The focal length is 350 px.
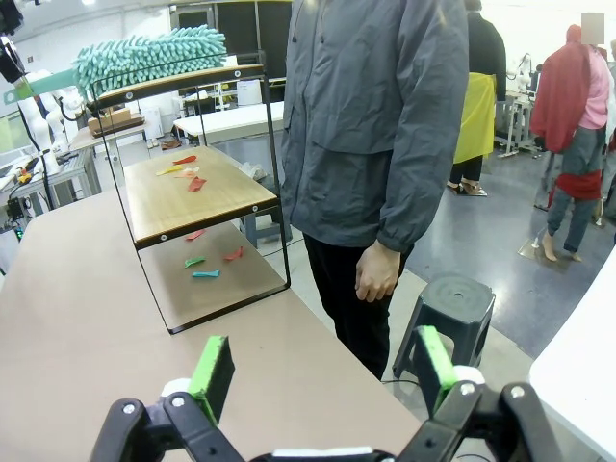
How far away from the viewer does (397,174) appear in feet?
1.794

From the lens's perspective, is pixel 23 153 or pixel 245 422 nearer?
pixel 245 422

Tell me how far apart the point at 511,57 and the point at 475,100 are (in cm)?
305.7

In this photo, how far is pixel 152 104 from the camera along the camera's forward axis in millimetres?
5299

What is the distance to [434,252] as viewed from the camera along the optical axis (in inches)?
81.51

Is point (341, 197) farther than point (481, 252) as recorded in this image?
No

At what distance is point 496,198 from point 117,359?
2.981 metres

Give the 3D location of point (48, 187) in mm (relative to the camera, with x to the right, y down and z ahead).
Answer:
(-1707, -351, 1809)

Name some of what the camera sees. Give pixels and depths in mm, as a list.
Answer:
- grey jacket (385, 144): 589 mm
- shelf (193, 192): 518 mm
- black stool (452, 308): 1106 mm

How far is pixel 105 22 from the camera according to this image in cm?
428.8

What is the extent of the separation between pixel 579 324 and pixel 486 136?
2.465 meters

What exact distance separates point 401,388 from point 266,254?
4.410 ft

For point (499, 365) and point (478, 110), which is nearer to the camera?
point (499, 365)

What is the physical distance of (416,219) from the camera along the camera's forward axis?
0.549m

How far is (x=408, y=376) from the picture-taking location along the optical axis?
1.243 metres

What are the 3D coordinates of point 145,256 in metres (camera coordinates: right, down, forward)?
(-0.341, 0.033, 0.675)

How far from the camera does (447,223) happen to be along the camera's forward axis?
7.810 feet

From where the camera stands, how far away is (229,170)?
596 millimetres
